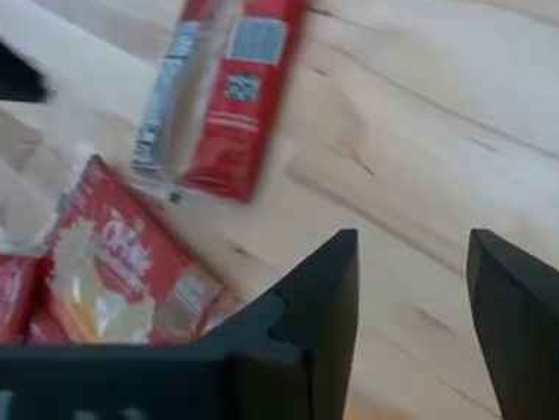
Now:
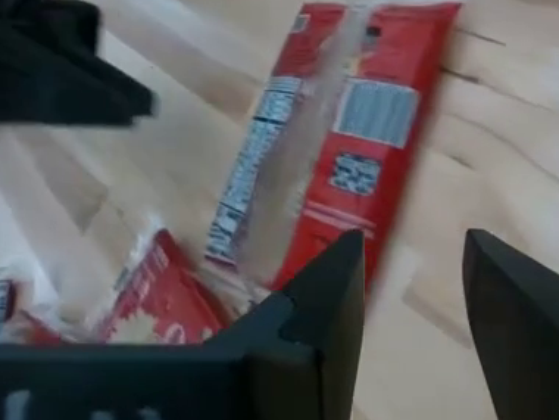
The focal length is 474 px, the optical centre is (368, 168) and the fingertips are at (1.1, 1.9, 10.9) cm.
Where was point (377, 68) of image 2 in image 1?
[256, 8]
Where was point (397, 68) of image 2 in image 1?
[270, 7]
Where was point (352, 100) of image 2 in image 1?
[239, 34]
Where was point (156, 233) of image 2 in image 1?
[89, 158]
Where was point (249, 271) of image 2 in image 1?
[167, 171]
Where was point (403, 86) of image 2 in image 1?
[275, 20]
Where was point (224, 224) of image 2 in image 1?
[145, 138]
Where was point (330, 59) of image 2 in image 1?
[222, 5]
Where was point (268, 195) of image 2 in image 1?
[179, 111]
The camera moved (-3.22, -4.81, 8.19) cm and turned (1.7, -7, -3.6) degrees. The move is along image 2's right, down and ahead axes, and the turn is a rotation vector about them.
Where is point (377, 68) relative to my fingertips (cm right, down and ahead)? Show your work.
Match in image 1: (256, 8)
Lens distortion: small
With the camera's turn undone = (256, 8) rotated by (-1.7, 7, 3.6) degrees = (326, 22)
Shift in x = 326 - 377 = -51 px
Pixels from centre = 326 - 368 = -42 px
Depth = (focal length * move right - pixels from centre * move ahead) / shift = (474 * (-3.22) - (-42) * 8.19) / (-51) = (-1526.28 - (-343.98)) / (-51) = -1182.3 / (-51) = 23.2 cm
Right of the camera = (x - centre x) * depth / focal length = (377 - 368) * 23.2 / 474 = 0.4 cm
Down from the camera = (y - centre y) * depth / focal length = (68 - 168) * 23.2 / 474 = -4.9 cm
From the fingertips = (right, down, depth) - fingertips = (0.4, -4.9, 23.2) - (1.1, 1.9, 10.9) = (-0.7, -6.8, 12.3) cm
Would the fingertips close on that exact spot? no
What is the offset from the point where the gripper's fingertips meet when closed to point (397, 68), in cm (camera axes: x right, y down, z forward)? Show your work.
Match in image 1: (270, 7)
Lens distortion: small
With the camera's turn undone = (270, 7) rotated by (-1.7, 7, 3.6) degrees = (339, 21)
Shift in x = 339 - 397 = -58 px
Pixels from centre = 339 - 368 = -29 px
Depth = (focal length * move right - pixels from centre * move ahead) / shift = (474 * (-3.22) - (-29) * 8.19) / (-58) = (-1526.28 - (-237.51)) / (-58) = -1288.77 / (-58) = 22.2 cm
Right of the camera = (x - centre x) * depth / focal length = (397 - 368) * 22.2 / 474 = 1.4 cm
Down from the camera = (y - centre y) * depth / focal length = (68 - 168) * 22.2 / 474 = -4.7 cm
From the fingertips = (right, down, depth) - fingertips = (1.4, -4.7, 22.2) - (1.1, 1.9, 10.9) = (0.3, -6.6, 11.3) cm
Would the fingertips close on that exact spot? no
